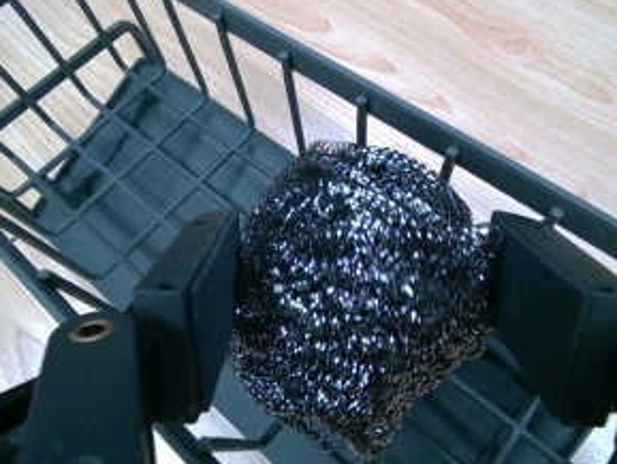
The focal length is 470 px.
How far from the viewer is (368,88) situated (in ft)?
0.38

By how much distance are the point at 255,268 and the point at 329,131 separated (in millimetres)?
161

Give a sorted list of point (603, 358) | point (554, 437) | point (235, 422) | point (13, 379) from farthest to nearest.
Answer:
point (13, 379) → point (235, 422) → point (554, 437) → point (603, 358)

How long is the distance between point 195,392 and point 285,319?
0.062 ft

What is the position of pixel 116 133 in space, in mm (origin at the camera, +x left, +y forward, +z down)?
(85, 208, -44)

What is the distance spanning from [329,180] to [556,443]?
0.11 metres

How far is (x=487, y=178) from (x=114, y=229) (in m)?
0.16

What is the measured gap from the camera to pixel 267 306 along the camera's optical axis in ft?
0.28

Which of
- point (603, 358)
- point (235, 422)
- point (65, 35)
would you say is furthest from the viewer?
point (65, 35)

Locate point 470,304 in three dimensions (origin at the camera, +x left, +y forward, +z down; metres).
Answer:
(-0.031, 0.087, 0.014)

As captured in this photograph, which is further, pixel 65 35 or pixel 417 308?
pixel 65 35

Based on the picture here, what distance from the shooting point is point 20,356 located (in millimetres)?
204

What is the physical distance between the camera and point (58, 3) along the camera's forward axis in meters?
0.31

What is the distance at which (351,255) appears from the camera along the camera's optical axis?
8.1 cm

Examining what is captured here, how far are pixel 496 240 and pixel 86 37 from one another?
294 millimetres

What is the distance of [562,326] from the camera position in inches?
2.81

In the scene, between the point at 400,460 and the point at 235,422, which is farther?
the point at 235,422

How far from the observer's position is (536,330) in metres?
0.08

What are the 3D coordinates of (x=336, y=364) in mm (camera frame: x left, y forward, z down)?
(-5, 79, 23)

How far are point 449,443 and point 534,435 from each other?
1.01 inches

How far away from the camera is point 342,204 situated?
0.09 m

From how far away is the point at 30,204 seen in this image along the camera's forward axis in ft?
0.73

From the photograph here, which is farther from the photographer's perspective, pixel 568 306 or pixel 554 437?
pixel 554 437
